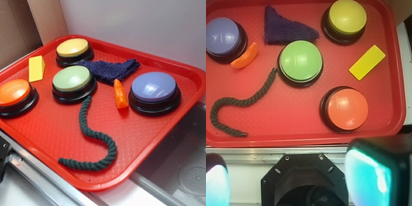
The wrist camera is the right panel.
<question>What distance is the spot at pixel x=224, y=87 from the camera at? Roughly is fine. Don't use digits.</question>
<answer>twenty-eight centimetres</answer>
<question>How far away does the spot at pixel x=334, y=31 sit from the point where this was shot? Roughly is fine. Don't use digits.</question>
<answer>thirty-one centimetres</answer>
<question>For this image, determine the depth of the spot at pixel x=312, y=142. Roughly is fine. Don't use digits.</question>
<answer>twenty-nine centimetres</answer>
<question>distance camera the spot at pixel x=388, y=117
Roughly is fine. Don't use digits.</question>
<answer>thirty-three centimetres</answer>
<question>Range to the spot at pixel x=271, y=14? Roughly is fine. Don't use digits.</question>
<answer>thirty centimetres</answer>
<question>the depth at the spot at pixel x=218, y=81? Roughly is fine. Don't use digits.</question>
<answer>twenty-eight centimetres</answer>
